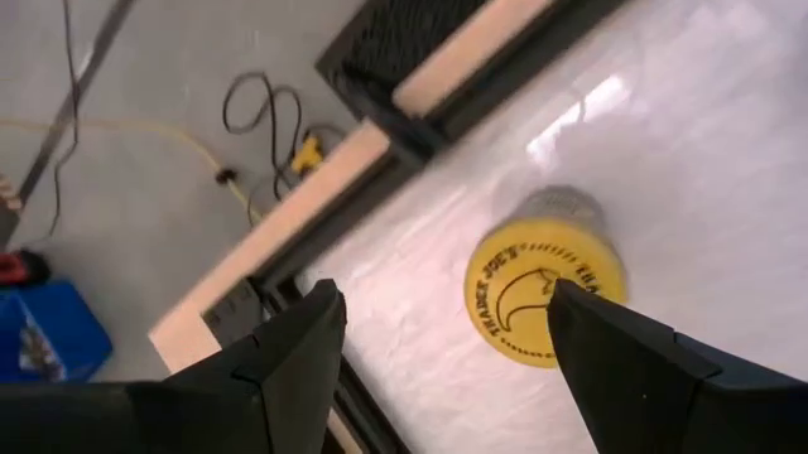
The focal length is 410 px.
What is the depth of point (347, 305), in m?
0.266
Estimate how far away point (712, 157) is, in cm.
18.6
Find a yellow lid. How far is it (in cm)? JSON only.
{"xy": [537, 251], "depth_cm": 12.0}
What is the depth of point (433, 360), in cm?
25.2
